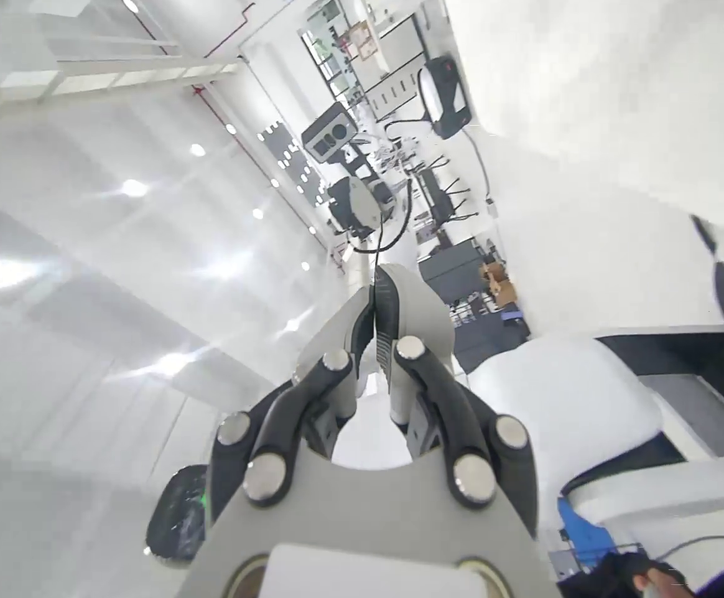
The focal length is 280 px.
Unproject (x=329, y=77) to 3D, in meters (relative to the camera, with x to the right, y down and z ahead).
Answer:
(-0.703, -4.952, 5.887)

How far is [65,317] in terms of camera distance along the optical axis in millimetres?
3607

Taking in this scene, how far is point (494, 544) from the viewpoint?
57 millimetres

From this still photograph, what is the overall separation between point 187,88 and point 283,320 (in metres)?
5.708

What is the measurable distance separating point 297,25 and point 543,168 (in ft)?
22.362

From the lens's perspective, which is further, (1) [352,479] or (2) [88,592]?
(2) [88,592]

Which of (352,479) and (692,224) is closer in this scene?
(352,479)

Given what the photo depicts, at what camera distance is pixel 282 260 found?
6863 millimetres

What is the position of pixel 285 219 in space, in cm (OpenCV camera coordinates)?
(-200.2, -210.7, 727.4)

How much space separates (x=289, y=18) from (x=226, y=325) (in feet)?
21.369

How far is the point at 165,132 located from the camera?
5.488 meters

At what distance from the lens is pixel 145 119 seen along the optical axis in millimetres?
5269

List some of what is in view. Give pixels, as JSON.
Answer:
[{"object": "thin black zip tie", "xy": [380, 239]}]

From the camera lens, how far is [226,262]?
564.4 cm

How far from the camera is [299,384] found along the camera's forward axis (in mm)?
89

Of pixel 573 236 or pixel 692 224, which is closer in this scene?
pixel 692 224

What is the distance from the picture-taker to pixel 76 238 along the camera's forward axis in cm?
385.9

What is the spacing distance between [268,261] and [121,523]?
4.640 metres
